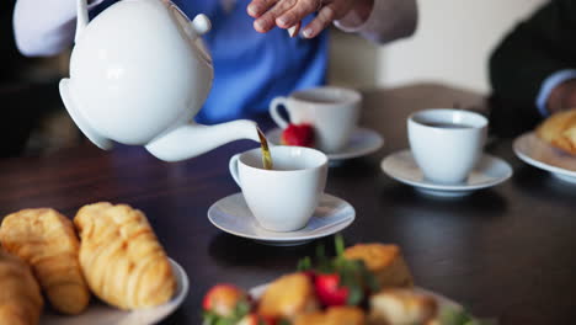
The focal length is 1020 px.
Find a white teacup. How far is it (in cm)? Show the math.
Pixel: (281, 185)
Endpoints: (234, 179), (323, 191)
Span in pixels = sqrt((323 - 234)**2 + (191 - 179)**2) = 90 px
Real span ~ 9.7 cm
Distance = focal length * real span / span in pixels = 1020 * 9.7 / 90 = 109.9 cm
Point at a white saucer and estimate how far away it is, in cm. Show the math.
Pixel: (251, 229)
Endpoints: (208, 218), (352, 220)
Span in pixels = sqrt((352 - 208)**2 + (220 - 218)**2) = 144 px
Real span ~ 16.2 cm
Distance = focal length * real span / span in pixels = 1020 * 16.2 / 144 = 114.8 cm
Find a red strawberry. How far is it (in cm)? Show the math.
Pixel: (223, 299)
Endpoints: (202, 304), (245, 293)
Span in pixels = sqrt((245 - 202)**2 + (304 - 293)**2) = 44 px
Real span ~ 3.6 cm
Distance = focal length * real span / span in pixels = 1020 * 3.6 / 44 = 83.5 cm
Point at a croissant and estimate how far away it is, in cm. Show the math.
Pixel: (123, 256)
Endpoints: (88, 206), (155, 304)
Span in pixels = sqrt((155 - 88)**2 + (304 - 206)**2) = 119 px
Real span ~ 10.9 cm
Distance = focal length * real span / span in pixels = 1020 * 10.9 / 119 = 93.4 cm
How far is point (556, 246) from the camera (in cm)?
111.9
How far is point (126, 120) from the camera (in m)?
1.033
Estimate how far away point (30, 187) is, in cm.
129.6
